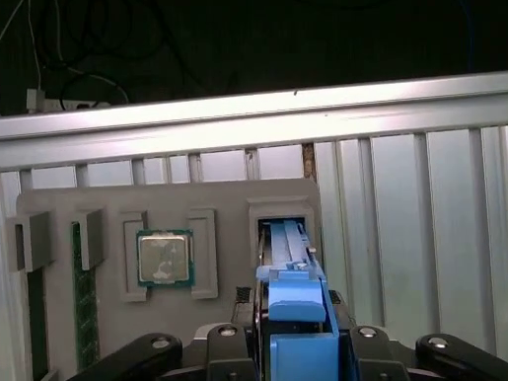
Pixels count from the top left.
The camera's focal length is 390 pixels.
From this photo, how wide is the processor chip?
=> 3.5 centimetres
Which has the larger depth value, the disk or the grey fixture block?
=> The grey fixture block is deeper.
